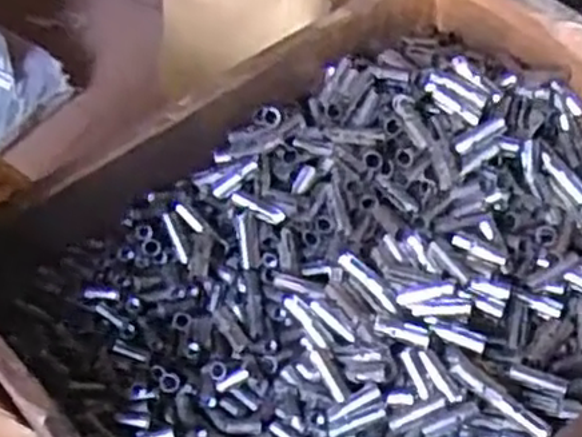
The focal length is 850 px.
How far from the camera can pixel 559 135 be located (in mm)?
591

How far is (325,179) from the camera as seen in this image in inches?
23.52

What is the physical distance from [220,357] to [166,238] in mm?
95

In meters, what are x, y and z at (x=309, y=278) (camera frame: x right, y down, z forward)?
(0.013, 0.041, 0.581)

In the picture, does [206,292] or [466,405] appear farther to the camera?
[206,292]

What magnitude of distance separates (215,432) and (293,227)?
151mm

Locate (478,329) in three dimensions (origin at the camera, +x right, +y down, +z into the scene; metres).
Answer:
(0.120, 0.070, 0.533)

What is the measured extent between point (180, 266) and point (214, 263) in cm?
2.3

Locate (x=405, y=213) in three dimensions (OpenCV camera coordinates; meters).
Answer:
(0.077, -0.003, 0.572)

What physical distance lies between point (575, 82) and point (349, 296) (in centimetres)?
22.2

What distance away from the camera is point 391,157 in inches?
22.91

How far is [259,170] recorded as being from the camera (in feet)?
2.003

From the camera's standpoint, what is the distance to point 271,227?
0.597 meters

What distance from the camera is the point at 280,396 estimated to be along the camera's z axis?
0.538 meters

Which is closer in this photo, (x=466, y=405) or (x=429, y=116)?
(x=466, y=405)

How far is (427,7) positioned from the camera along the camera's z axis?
0.664 metres

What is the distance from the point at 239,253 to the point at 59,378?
148 millimetres

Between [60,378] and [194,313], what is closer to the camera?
[60,378]

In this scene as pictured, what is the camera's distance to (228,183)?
0.609 meters

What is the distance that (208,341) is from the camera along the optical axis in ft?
1.844

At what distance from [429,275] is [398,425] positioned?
0.103 meters
